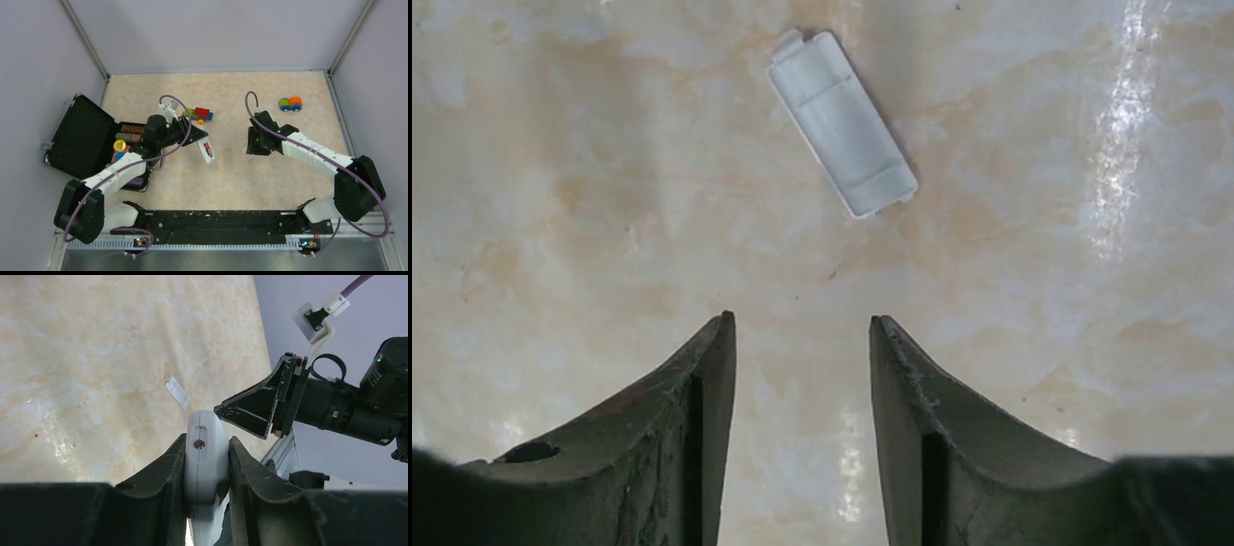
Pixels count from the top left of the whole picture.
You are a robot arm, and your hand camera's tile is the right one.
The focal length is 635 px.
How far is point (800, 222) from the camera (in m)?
0.212
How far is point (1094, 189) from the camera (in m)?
0.188
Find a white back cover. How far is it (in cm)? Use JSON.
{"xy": [842, 123], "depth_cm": 19.5}
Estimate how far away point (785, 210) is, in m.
0.211
